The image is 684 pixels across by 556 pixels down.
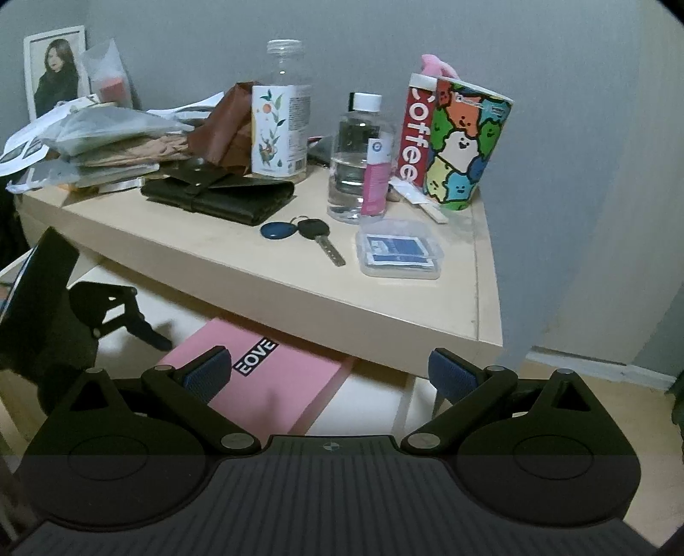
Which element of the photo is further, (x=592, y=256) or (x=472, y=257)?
(x=592, y=256)

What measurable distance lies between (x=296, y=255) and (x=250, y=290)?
4.5 cm

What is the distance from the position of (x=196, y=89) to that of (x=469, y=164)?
610 mm

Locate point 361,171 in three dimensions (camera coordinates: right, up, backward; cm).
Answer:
(2.6, 8.9, -27.1)

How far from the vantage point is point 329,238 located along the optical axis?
27.3 centimetres

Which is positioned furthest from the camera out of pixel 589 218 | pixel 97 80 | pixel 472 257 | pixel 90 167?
pixel 97 80

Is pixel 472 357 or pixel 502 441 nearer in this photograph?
pixel 502 441

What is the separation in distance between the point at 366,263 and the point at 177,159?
317 millimetres

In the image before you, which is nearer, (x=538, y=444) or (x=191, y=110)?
(x=538, y=444)

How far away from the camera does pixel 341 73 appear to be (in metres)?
0.481

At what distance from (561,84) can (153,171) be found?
0.635 meters

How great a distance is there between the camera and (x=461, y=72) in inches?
16.10

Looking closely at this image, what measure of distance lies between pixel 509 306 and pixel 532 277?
0.087 m

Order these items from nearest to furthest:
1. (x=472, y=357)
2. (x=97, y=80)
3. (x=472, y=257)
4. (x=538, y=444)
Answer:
(x=538, y=444), (x=472, y=357), (x=472, y=257), (x=97, y=80)

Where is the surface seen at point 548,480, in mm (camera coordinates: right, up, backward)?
(38, -36, -37)

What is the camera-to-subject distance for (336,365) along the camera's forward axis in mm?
276

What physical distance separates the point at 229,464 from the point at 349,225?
260 mm

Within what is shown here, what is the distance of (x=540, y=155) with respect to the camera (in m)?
0.428

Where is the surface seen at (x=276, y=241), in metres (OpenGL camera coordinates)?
(-0.045, 0.026, -0.263)

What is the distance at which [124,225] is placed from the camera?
273mm

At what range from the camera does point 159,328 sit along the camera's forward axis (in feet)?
1.130

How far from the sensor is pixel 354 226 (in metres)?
0.295

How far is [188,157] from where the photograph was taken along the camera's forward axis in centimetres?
39.2
